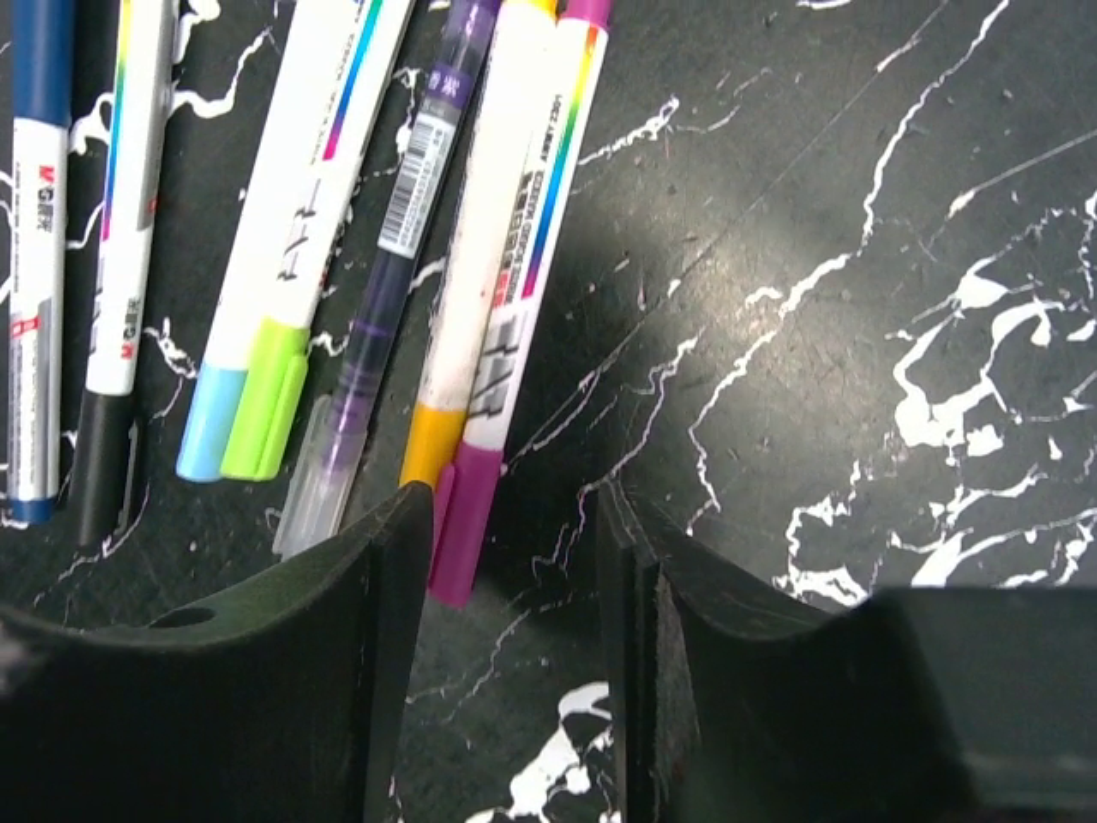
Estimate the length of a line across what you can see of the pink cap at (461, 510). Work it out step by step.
True size ≈ 3.8 cm
Opposite edges: (440, 598), (476, 448)
Apparent size = √((476 - 440)² + (598 - 448)²) = 154 px
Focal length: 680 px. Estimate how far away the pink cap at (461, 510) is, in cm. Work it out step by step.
Distance = focal length · true size / apparent size = 680 · 3.8 / 154 = 16.8 cm
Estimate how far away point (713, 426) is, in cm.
15.8
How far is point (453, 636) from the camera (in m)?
0.18
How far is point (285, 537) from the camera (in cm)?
17.0
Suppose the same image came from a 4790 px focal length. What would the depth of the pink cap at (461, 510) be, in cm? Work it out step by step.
Distance = focal length · true size / apparent size = 4790 · 3.8 / 154 = 118.2 cm
